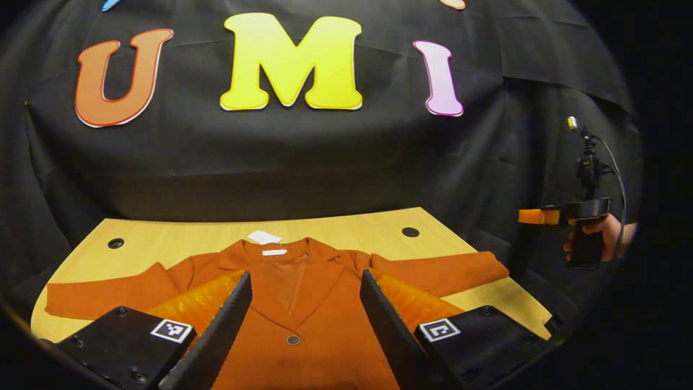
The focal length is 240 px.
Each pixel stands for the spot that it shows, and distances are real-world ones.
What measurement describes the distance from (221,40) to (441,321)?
65.9 cm

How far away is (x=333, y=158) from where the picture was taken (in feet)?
1.94

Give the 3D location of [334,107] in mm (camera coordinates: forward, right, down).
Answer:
(538, -24, -247)

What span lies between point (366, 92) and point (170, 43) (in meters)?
0.55

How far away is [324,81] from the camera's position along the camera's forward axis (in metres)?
0.51

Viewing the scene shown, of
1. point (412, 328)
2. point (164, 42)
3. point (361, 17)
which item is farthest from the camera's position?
point (361, 17)

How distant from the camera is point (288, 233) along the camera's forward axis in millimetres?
585

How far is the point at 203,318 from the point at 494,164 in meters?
1.01

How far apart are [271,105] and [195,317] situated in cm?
52.7

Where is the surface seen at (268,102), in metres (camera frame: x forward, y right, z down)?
(0.484, -0.181, -0.248)

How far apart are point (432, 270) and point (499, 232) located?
59.0 cm

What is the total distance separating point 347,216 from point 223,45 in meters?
0.64

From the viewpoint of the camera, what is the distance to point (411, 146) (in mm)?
665

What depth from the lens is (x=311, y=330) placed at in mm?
316

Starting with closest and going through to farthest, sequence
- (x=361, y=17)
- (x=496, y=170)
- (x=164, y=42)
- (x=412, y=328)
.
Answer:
(x=412, y=328), (x=164, y=42), (x=361, y=17), (x=496, y=170)

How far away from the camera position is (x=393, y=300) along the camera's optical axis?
11.0 centimetres

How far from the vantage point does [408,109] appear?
60.8 centimetres

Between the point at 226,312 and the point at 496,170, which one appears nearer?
the point at 226,312

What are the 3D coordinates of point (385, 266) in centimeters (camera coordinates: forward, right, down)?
(47.7, 8.7, 17.5)

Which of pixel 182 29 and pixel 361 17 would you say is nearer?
pixel 182 29

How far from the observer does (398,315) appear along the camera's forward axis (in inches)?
3.66

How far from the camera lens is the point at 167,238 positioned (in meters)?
0.46

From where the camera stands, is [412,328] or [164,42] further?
[164,42]
